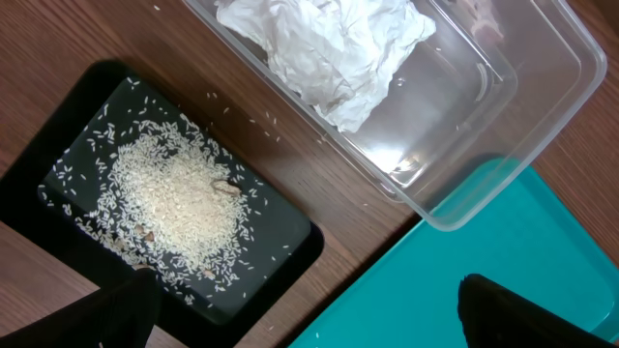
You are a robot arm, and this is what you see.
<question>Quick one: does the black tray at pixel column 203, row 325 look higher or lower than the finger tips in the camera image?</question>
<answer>lower</answer>
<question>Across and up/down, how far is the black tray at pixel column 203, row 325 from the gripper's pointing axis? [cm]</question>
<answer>left: 12.4 centimeters, then down: 24.5 centimeters</answer>
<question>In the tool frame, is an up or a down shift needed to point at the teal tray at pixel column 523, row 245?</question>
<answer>down</answer>
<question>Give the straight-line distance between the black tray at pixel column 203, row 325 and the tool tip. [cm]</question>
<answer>32.7 centimeters</answer>
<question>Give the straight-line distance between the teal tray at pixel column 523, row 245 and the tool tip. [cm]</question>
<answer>38.6 centimeters</answer>
